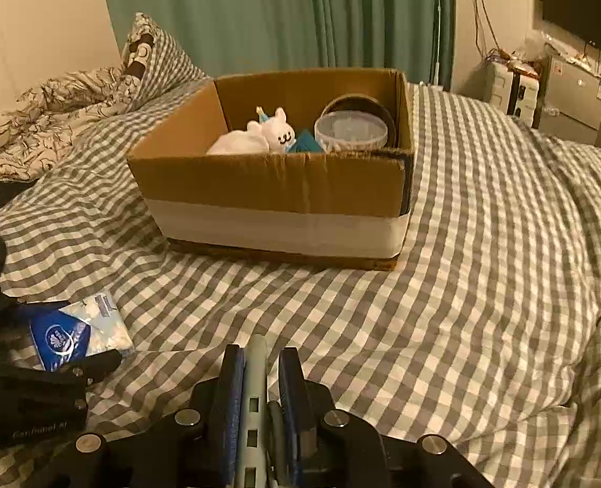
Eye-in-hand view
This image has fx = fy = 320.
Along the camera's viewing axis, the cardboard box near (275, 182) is 0.21m out.
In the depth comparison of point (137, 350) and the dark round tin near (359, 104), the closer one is point (137, 350).
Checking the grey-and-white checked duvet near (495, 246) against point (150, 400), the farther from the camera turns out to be the grey-and-white checked duvet near (495, 246).
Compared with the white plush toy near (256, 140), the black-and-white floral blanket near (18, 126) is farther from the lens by 0.15m.
